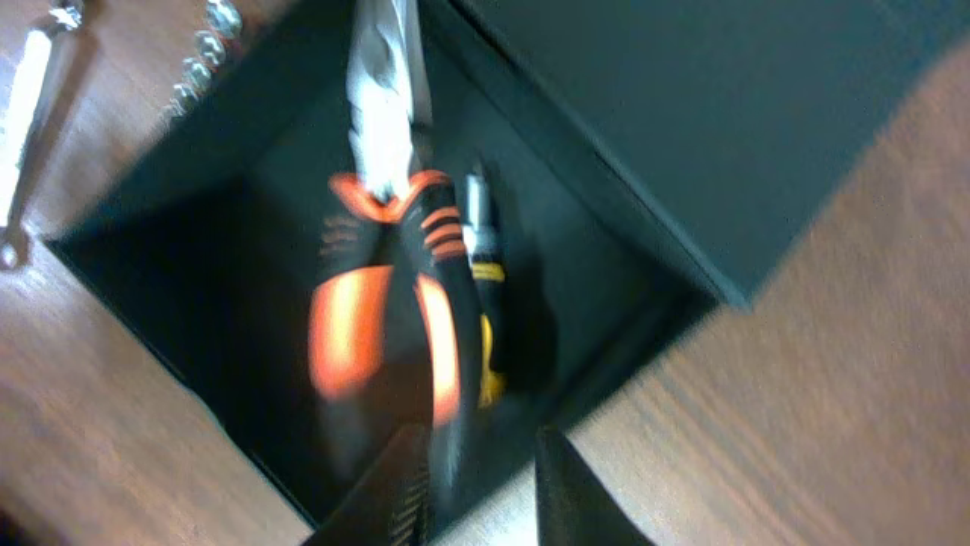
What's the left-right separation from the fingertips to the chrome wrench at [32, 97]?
Something like 25.4 cm to the left.
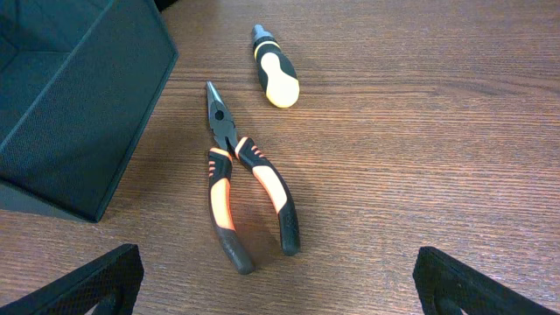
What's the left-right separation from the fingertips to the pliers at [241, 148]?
Something like 2.6 cm to the left.
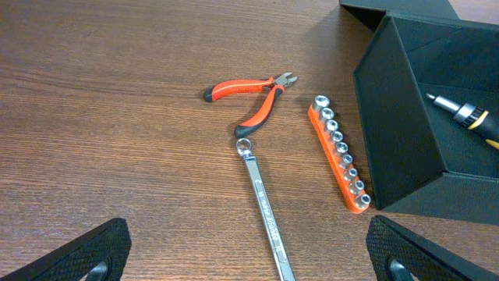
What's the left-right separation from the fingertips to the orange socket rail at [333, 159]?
Something like 8.0 cm to the right.
